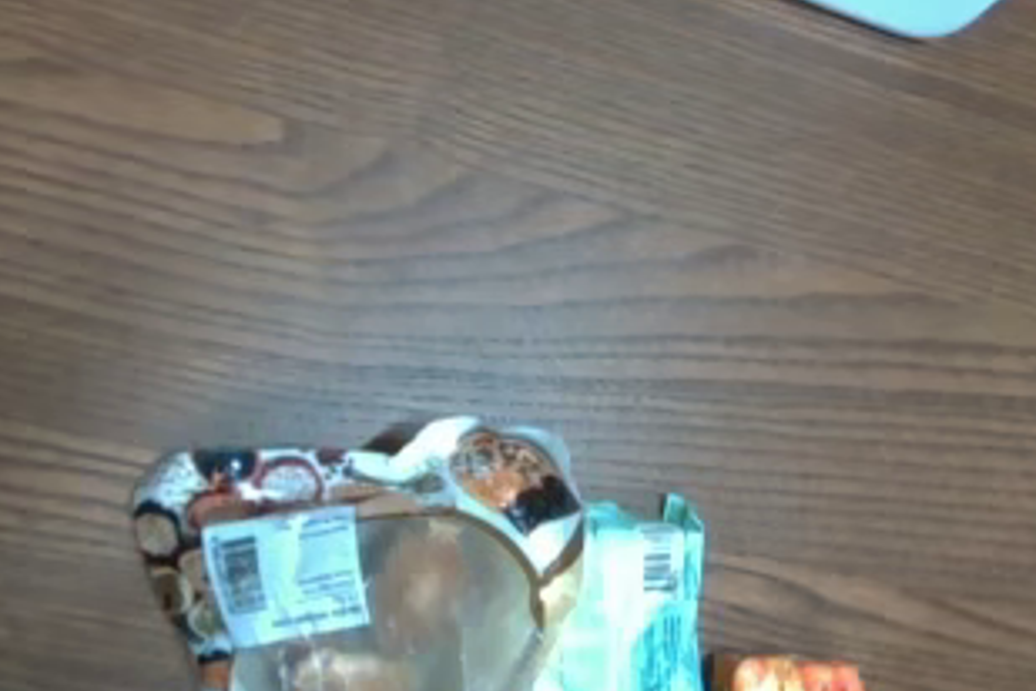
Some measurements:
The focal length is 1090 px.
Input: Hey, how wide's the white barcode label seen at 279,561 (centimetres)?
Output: 4.8 cm
